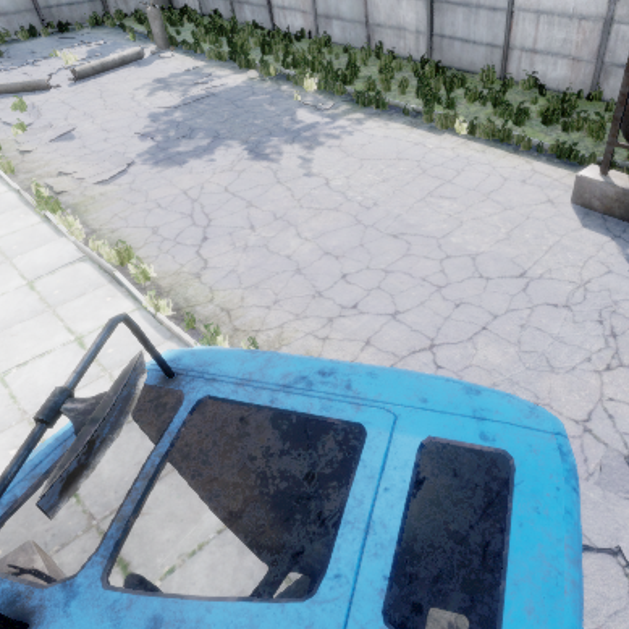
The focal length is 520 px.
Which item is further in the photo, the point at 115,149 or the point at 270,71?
the point at 270,71

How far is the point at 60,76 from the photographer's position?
63.2ft

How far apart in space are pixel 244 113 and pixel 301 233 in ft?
22.6

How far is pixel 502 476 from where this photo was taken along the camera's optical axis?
255 cm

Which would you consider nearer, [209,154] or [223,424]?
[223,424]

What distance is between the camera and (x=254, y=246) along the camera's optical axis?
30.6 ft

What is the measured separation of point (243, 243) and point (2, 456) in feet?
15.7

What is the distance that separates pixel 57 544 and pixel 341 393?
467cm

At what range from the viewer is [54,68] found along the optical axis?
20.0 meters

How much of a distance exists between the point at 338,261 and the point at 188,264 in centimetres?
254

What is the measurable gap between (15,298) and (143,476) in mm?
8072

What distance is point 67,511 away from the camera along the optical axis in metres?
5.70

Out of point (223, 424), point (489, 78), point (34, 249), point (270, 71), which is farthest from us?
point (270, 71)

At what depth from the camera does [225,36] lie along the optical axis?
887 inches

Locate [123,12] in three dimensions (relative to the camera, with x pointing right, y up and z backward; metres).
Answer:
(-9.09, 14.79, -27.07)

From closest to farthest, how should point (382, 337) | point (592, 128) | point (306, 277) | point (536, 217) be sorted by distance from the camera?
point (382, 337) → point (306, 277) → point (536, 217) → point (592, 128)

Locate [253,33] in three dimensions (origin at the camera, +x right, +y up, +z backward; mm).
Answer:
(-2299, 11237, -21370)

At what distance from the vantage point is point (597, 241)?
27.1 ft

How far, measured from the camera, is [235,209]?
413 inches

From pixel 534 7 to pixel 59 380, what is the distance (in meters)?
14.6

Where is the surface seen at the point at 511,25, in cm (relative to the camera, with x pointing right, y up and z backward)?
(569, 828, -1428)

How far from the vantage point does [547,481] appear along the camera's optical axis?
5.46 feet

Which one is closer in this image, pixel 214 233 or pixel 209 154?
pixel 214 233
